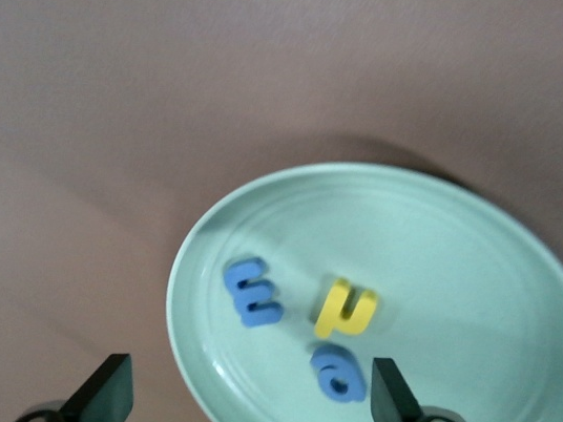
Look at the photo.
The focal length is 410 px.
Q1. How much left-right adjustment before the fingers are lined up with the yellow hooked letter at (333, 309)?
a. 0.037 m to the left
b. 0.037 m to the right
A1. b. 0.037 m to the right

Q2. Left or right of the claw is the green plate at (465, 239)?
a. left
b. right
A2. b. right

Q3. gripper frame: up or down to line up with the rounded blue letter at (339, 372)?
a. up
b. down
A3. b. down

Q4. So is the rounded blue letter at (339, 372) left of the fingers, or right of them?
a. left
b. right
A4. b. right

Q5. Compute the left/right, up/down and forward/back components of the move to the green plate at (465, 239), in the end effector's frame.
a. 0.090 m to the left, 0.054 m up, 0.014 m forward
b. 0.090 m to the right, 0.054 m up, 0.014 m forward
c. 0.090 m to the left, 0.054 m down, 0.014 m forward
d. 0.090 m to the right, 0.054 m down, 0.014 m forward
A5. b. 0.090 m to the right, 0.054 m up, 0.014 m forward

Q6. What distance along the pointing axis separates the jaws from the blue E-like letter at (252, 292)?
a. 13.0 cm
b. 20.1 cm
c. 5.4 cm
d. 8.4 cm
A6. c. 5.4 cm

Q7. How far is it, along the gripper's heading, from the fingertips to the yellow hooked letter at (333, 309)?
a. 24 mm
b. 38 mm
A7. b. 38 mm

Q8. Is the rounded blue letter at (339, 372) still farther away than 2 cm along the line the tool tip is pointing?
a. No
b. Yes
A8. b. Yes

